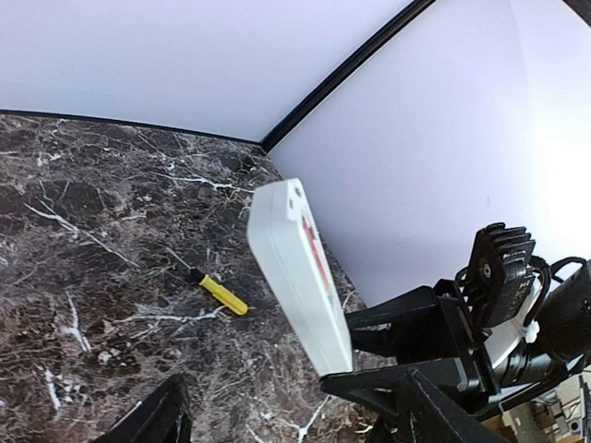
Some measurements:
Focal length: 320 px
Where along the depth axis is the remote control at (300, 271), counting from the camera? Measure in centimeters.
About 11.2 cm.

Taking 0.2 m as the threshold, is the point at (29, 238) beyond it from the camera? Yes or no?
Yes.

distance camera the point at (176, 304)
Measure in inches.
About 15.2 in.

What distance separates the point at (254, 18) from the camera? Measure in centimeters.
About 51.2 cm.

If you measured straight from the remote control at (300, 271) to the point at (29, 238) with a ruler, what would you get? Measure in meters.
About 0.341 m.

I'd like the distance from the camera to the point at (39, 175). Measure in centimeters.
About 32.6 cm.

